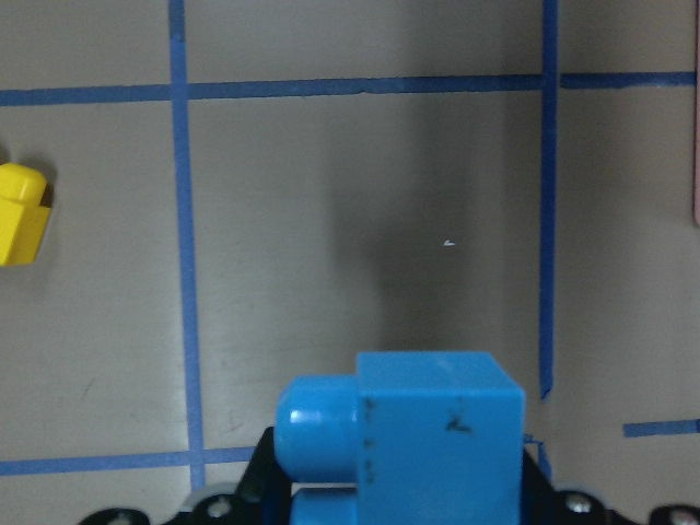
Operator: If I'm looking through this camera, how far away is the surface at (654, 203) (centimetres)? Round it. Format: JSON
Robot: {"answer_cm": 34}
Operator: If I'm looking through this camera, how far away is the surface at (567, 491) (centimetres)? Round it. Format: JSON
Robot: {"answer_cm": 11}
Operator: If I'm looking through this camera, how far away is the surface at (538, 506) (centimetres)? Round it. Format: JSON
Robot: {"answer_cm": 11}
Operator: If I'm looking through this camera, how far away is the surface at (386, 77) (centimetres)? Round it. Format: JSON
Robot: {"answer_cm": 33}
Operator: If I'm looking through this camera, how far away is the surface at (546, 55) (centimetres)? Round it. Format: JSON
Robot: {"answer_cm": 33}
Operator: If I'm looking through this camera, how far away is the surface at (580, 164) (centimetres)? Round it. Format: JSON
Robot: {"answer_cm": 34}
